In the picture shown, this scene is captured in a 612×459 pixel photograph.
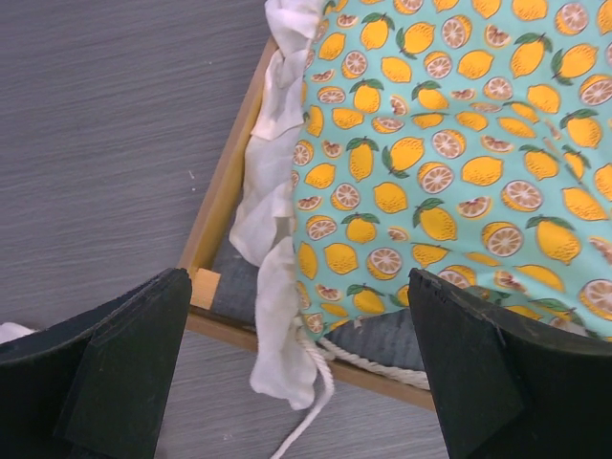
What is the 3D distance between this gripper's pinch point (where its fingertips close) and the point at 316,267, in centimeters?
8.7

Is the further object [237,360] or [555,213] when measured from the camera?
[237,360]

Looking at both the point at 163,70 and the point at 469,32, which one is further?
the point at 163,70

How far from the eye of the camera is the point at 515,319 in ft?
0.297

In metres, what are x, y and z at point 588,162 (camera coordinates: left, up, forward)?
(-0.190, 0.047, 0.250)

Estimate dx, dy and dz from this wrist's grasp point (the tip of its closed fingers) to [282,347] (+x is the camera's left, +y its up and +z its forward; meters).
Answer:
(0.012, -0.056, 0.092)

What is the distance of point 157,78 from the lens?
0.451 metres

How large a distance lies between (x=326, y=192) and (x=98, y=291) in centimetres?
28.6

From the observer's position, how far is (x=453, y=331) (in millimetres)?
105

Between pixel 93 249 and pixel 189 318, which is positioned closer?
pixel 189 318

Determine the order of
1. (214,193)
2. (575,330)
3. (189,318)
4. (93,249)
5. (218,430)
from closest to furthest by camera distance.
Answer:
(575,330), (189,318), (214,193), (218,430), (93,249)

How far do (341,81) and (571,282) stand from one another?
0.192 m

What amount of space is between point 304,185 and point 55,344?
0.201 metres

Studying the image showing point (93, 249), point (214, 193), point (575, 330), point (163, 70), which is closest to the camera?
point (575, 330)

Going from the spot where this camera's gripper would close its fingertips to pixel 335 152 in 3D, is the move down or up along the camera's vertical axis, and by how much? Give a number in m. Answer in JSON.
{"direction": "up", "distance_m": 0.072}

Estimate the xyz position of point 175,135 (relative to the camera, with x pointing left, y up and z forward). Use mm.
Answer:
(151, 111, 431)

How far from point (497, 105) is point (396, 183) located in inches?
3.66

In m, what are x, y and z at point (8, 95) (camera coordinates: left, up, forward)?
(0.370, 0.169, 0.460)

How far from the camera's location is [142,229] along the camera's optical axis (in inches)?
15.98

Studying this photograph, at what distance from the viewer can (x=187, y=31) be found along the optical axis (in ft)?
1.523

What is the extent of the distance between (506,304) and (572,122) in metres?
0.157

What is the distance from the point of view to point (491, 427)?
0.278 feet

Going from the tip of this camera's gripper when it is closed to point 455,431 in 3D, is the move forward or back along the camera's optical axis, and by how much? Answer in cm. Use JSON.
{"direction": "back", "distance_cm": 4.5}

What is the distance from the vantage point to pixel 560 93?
0.843 ft

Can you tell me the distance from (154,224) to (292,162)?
197 millimetres

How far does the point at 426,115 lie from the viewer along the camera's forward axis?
0.808ft

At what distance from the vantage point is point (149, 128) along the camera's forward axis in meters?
0.435
